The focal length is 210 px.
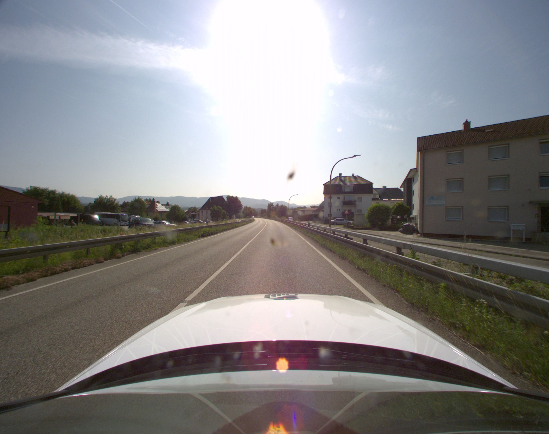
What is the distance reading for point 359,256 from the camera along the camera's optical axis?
7.15 meters

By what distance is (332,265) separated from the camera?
6.45m

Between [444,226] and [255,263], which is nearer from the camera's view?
[255,263]

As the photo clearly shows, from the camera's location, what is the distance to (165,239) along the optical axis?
38.9ft

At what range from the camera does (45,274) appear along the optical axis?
566cm

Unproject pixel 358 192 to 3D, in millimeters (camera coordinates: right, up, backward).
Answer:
(20735, 5845, -53256)

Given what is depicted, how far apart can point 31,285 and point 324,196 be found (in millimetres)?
54978

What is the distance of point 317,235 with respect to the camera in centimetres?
1405

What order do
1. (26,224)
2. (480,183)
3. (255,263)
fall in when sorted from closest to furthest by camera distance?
1. (255,263)
2. (480,183)
3. (26,224)

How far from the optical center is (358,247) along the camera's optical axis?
699 centimetres

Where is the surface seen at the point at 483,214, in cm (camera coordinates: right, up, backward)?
(1813, 12, -1813)

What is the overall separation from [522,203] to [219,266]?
24361 millimetres

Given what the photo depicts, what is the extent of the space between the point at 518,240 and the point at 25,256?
28.3 metres

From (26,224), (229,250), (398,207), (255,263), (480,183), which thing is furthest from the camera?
(398,207)

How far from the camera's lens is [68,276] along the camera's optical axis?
575cm

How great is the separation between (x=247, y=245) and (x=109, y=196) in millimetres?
64532

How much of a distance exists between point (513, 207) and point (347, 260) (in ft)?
66.2

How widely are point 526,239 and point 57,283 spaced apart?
28.3 meters

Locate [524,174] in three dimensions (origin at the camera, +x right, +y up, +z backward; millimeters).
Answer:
(20195, 3316, -16819)

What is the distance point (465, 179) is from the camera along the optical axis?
18.9 m

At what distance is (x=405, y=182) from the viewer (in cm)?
4871

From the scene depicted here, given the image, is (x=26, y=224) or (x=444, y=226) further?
(x=26, y=224)

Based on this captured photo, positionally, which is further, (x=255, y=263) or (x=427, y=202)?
(x=427, y=202)
